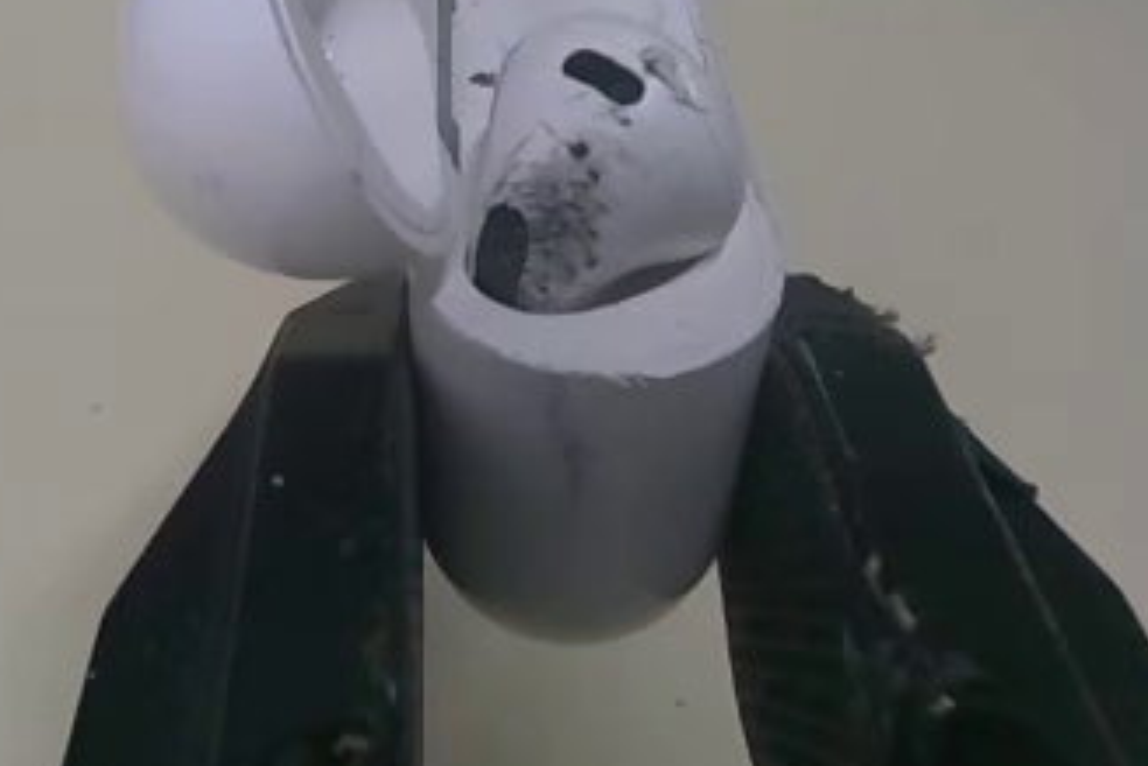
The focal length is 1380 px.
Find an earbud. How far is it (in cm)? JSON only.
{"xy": [610, 166], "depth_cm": 7.1}
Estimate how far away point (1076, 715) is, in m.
0.060
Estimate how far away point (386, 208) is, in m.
0.071
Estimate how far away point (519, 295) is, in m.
0.072
